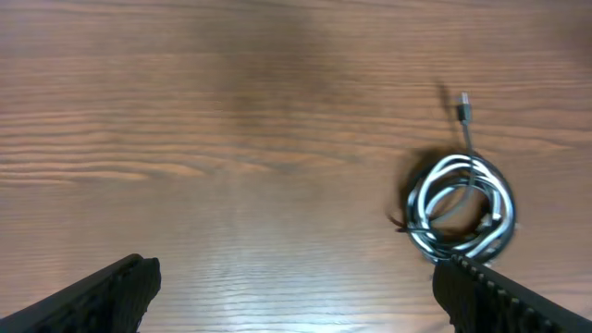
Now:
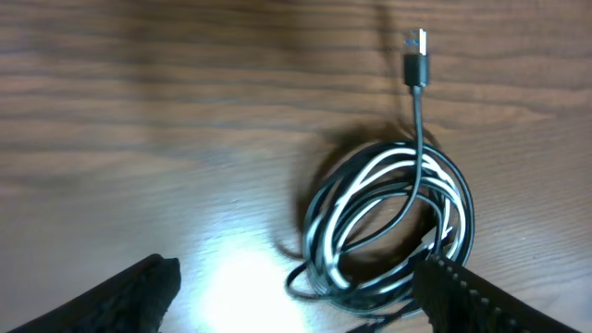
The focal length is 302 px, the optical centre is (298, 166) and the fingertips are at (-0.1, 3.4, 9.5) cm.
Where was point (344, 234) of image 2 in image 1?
[430, 205]
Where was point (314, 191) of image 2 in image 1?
[410, 183]
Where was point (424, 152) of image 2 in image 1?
[474, 158]
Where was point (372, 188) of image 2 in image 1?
[444, 180]
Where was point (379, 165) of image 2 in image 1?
[446, 164]
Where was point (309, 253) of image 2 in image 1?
[409, 215]
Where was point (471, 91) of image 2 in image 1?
[504, 130]
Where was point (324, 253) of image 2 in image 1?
[419, 210]
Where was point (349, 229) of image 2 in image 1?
[433, 204]
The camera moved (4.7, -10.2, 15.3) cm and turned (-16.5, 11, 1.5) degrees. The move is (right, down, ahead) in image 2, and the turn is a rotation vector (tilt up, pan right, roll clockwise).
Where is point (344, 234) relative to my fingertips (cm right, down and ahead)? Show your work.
In image 1: (430, 205)
Lens distortion: small
Without the rotation = (430, 205) rotated by (16.5, -11, -1.5) degrees = (366, 115)
Disparity in y = 115 - 234 = -119 px
Pixels from centre = 115 - 166 = -51 px
Depth = (focal length * move down - pixels from centre * move ahead) / disparity = (302 * (-10.2) - (-51) * 15.3) / (-119) = (-3080.4 - (-780.3)) / (-119) = -2300.1 / (-119) = 19.3 cm
Right of the camera = (x - centre x) * depth / focal length = (344 - 298) * 19.3 / 302 = 2.9 cm
Down from the camera = (y - centre y) * depth / focal length = (234 - 166) * 19.3 / 302 = 4.3 cm
From the fingertips = (right, down, depth) - fingertips = (2.9, 4.3, 19.3) - (-0.1, 3.4, 9.5) = (3.0, 0.9, 9.8) cm
Between the fingers? no
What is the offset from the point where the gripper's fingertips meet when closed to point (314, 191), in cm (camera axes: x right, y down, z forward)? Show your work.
In image 1: (410, 183)
Lens distortion: small
Without the rotation = (410, 183) rotated by (16.5, -11, -1.5) degrees = (349, 94)
Disparity in y = 94 - 191 = -97 px
Pixels from centre = 94 - 166 = -72 px
Depth = (focal length * move down - pixels from centre * move ahead) / disparity = (302 * (-10.2) - (-72) * 15.3) / (-97) = (-3080.4 - (-1101.6)) / (-97) = -1978.8 / (-97) = 20.4 cm
Right of the camera = (x - centre x) * depth / focal length = (314 - 298) * 20.4 / 302 = 1.1 cm
Down from the camera = (y - centre y) * depth / focal length = (191 - 166) * 20.4 / 302 = 1.7 cm
From the fingertips = (right, down, depth) - fingertips = (1.1, 1.7, 20.4) - (-0.1, 3.4, 9.5) = (1.2, -1.7, 10.9) cm
Between the fingers? no
